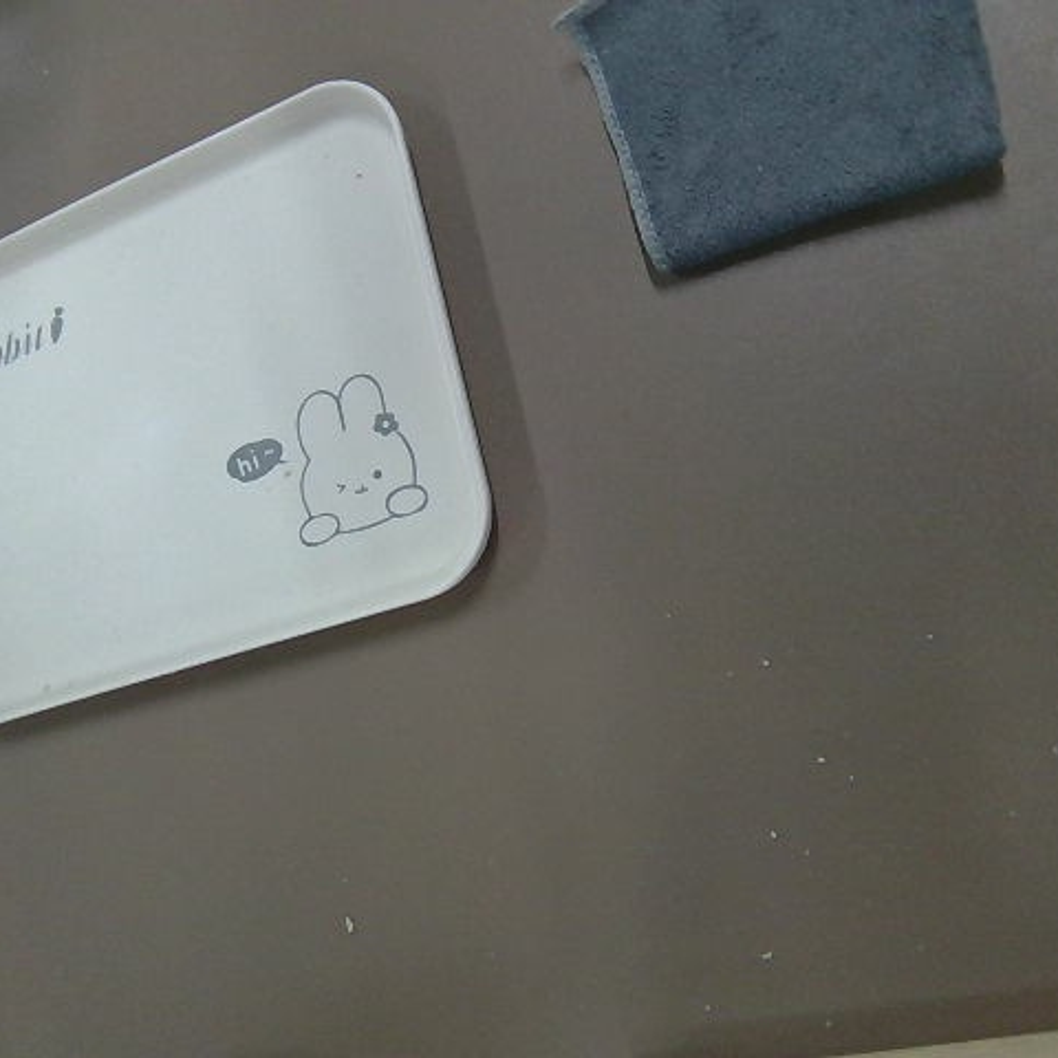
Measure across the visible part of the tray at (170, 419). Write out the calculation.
True size ≈ 22.4 cm
Opposite edges: (92, 195), (225, 654)
Size in pixels = √((225 - 92)² + (654 - 195)²) = 478 px
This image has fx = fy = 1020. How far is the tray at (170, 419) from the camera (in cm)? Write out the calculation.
Depth = focal length × true size / size in pixels = 1020 × 22.4 / 478 = 47.8 cm
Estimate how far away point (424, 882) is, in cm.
39.3
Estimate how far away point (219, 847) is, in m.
0.427
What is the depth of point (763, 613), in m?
0.356
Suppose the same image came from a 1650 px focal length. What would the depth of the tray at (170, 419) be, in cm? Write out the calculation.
Depth = focal length × true size / size in pixels = 1650 × 22.4 / 478 = 77.3 cm
